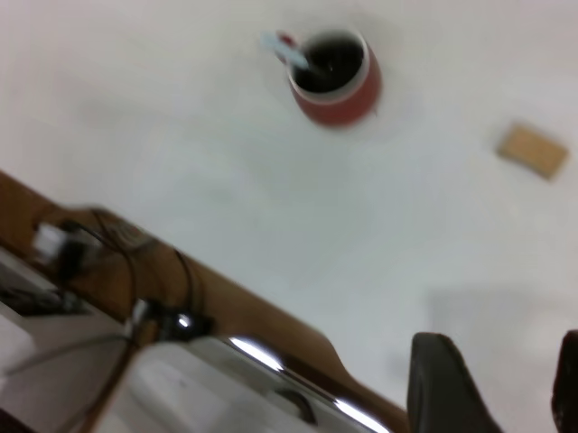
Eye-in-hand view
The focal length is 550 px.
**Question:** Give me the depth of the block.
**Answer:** approx. 21.6 inches

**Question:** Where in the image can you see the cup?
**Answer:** <335, 78>

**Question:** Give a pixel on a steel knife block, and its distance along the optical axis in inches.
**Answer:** no steel knife block in view

